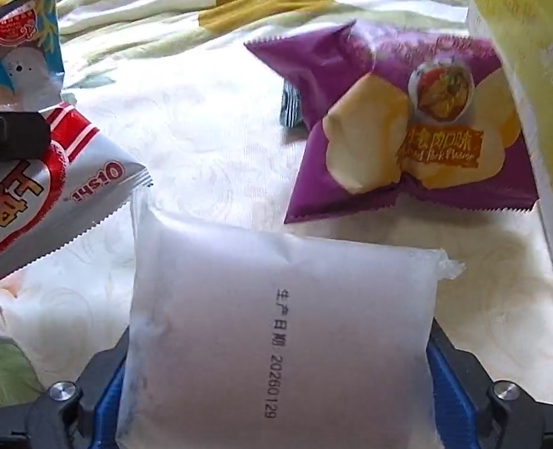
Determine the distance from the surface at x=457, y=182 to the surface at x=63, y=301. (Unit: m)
Measured point to point, the surface at x=457, y=182 and the surface at x=63, y=301 are 0.208 meters apart.

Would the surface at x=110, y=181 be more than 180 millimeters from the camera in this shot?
No.

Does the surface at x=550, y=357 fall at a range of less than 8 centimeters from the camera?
No.

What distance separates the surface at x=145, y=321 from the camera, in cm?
From the viewpoint of this photo, the surface at x=145, y=321 is 8.8 centimeters away.

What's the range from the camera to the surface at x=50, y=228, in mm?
The camera is separated from the surface at x=50, y=228 by 126 millimeters.

